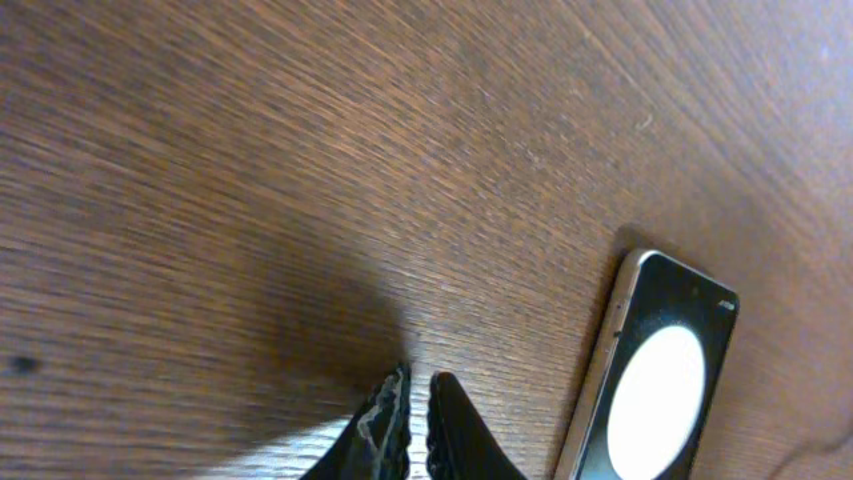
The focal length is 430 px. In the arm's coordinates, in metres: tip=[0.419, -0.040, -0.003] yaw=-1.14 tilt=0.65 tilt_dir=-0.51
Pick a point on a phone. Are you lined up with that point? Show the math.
Phone: pixel (653, 374)
Spot straight below the gripper: (422, 394)
Error right in the picture ≈ 0.090 m
Error up in the picture ≈ -0.014 m (as if seen from straight overhead; perspective puts the point's pixel above the landing spot)
Picture right, in the arm's axes = (cos(yaw), sin(yaw)) = (cos(-1.14), sin(-1.14)) = (0.418, -0.909)
Picture up, in the arm's axes = (-sin(yaw), cos(yaw)) = (0.909, 0.418)
Move = error right * picture right + error up * picture up = 0.090 * (0.418, -0.909) + (-0.014) * (0.909, 0.418) = (0.025, -0.088) m
New position = tip + move = (0.419, -0.040) + (0.025, -0.088) = (0.444, -0.128) m
Length of the move = sqrt(0.025^2 + (-0.088)^2) = 0.091 m
Lined up (within 0.02 m)? 0.091 >= 0.02, so no
